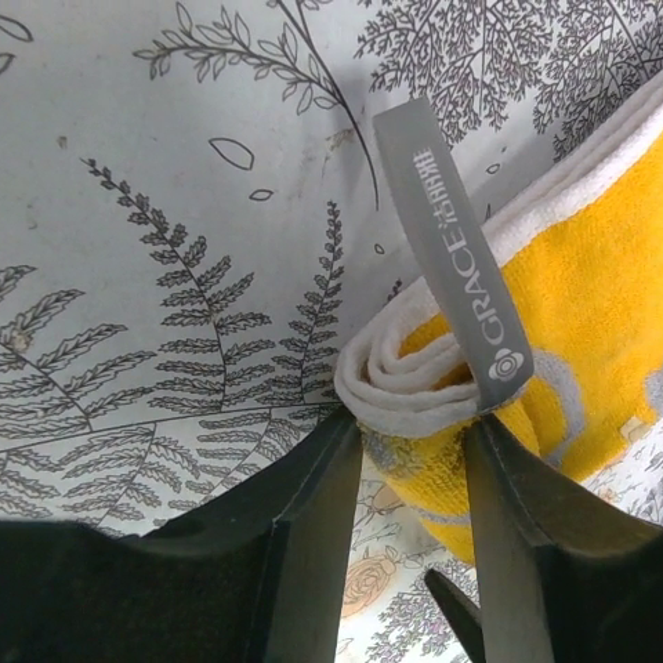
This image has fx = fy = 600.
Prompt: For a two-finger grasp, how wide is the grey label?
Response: 14 millimeters

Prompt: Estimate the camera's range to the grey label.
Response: 118 millimeters

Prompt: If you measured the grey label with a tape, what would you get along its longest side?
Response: 63 millimeters

